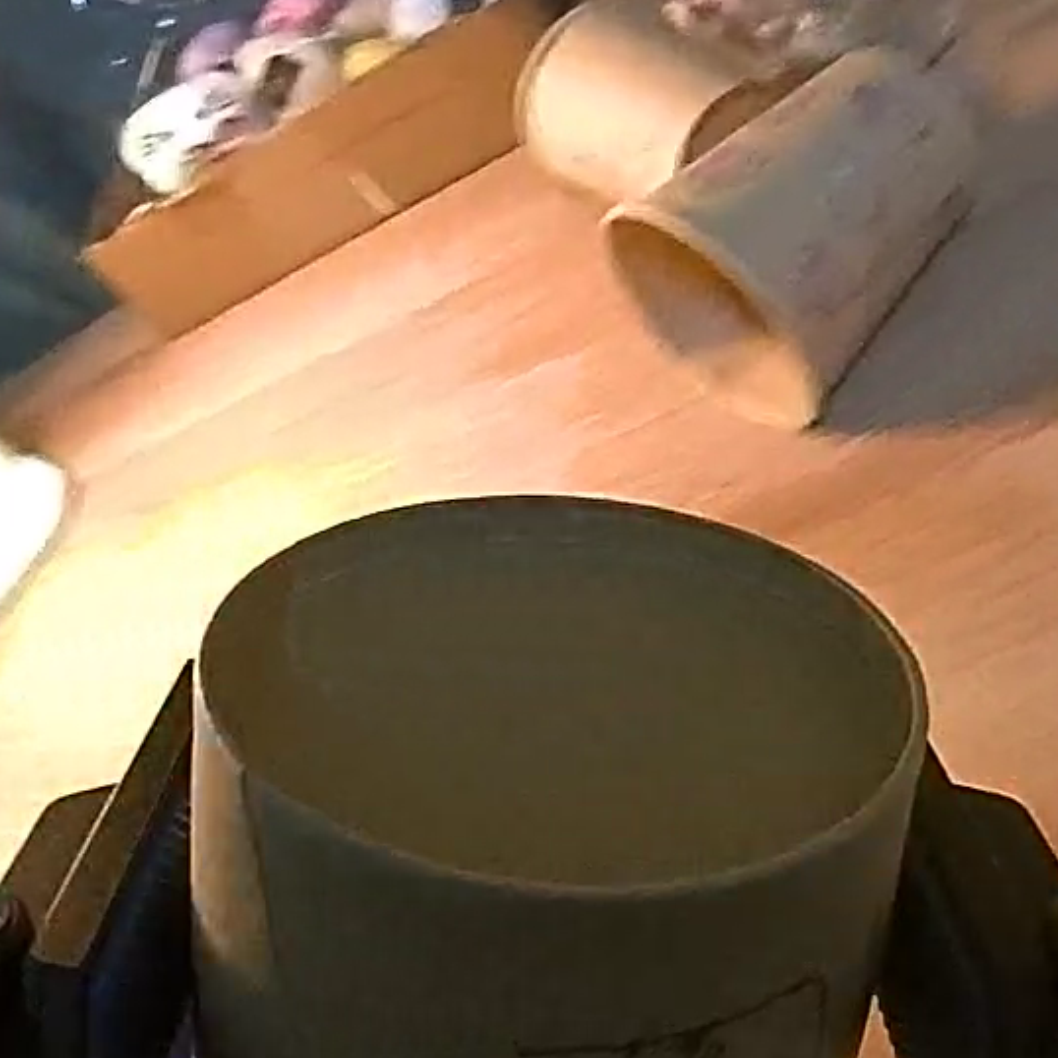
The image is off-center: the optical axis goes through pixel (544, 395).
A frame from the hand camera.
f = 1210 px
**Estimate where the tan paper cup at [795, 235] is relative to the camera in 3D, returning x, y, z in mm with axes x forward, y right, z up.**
(275, 61, 30)

